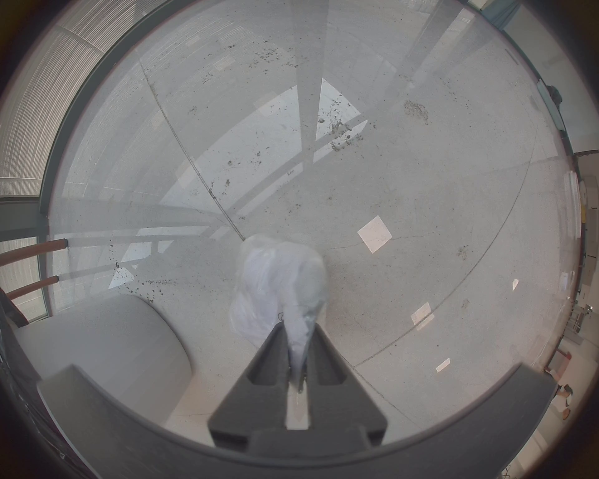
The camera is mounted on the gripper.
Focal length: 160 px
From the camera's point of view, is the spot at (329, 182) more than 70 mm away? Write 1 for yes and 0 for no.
1
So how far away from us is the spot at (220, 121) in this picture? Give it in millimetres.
In this image, the depth of the spot at (220, 121) is roughly 170 mm.
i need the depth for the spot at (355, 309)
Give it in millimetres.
Looking through the camera, the spot at (355, 309) is about 184 mm away.
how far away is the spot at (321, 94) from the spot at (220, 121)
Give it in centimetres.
distance from the spot at (220, 121) to the spot at (321, 94) is roughly 13.4 cm
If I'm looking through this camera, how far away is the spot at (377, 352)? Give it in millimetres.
From where the picture was taken, the spot at (377, 352) is about 185 mm away.
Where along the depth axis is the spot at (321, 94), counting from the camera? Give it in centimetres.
In this image, the depth of the spot at (321, 94) is roughly 15.7 cm.
